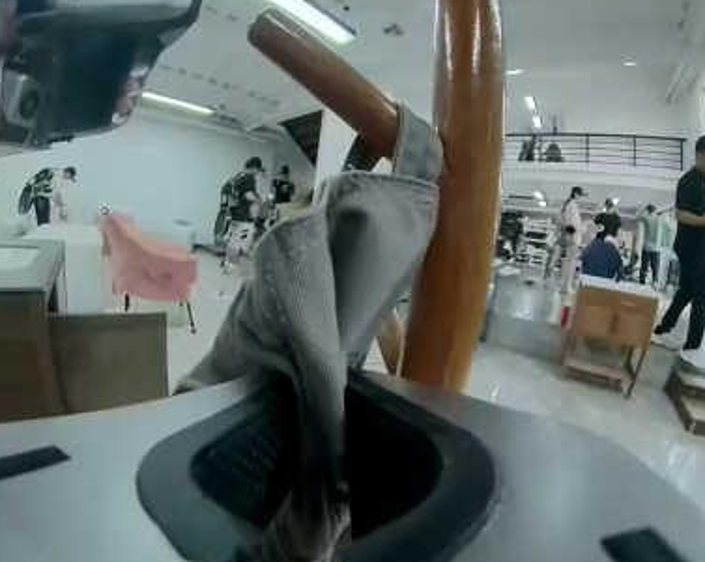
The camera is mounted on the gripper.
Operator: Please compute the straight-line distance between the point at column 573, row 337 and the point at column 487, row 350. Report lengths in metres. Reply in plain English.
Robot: About 0.78 m, straight-line.
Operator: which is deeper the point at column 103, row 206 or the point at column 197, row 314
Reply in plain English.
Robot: The point at column 103, row 206 sits farther back.
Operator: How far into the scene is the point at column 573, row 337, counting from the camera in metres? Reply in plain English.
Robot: 2.16 m or so.
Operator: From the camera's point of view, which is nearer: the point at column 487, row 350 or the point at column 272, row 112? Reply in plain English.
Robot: Closer: the point at column 487, row 350
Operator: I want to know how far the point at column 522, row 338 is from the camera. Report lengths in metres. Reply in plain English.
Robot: The point at column 522, row 338 sits about 2.53 m away.
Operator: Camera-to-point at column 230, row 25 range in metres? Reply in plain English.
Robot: Depth: 1.95 m.
